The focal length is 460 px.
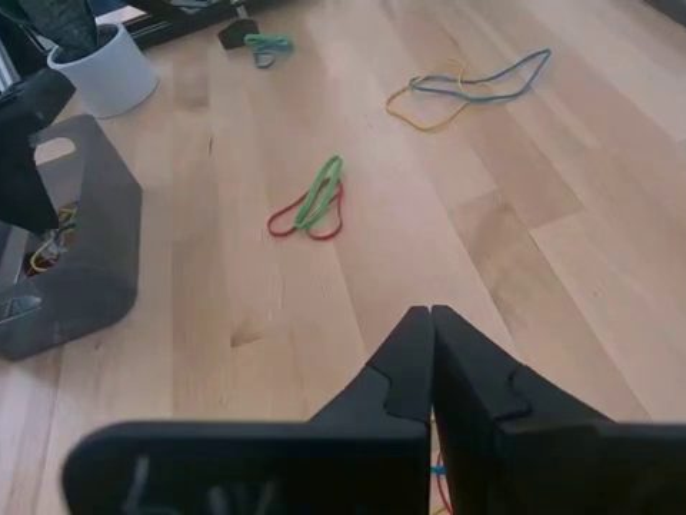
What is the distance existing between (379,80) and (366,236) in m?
0.213

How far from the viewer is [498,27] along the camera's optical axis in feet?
1.634

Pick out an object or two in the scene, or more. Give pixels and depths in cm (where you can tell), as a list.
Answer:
- red-green band [310,200]
- bin [57,272]: 33.2 cm

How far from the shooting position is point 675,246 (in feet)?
0.958

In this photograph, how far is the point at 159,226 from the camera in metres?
0.447

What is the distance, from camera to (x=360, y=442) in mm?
35

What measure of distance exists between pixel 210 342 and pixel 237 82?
1.150 ft

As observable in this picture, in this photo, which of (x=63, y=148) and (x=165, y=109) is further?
(x=165, y=109)

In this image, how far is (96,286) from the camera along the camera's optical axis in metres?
0.360

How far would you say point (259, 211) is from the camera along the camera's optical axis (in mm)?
422

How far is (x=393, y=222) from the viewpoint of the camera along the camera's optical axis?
1.217ft

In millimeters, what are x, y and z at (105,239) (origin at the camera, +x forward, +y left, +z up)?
(378, 186, 14)

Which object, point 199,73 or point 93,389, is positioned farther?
point 199,73

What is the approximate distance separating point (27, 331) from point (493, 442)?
1.315ft

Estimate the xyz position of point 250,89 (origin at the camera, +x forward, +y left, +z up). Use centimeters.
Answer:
(55.1, 10.7, 19.7)

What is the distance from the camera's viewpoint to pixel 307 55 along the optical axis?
1.854 feet

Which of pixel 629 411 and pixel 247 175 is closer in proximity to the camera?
pixel 629 411

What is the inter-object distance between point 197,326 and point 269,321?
0.058 m
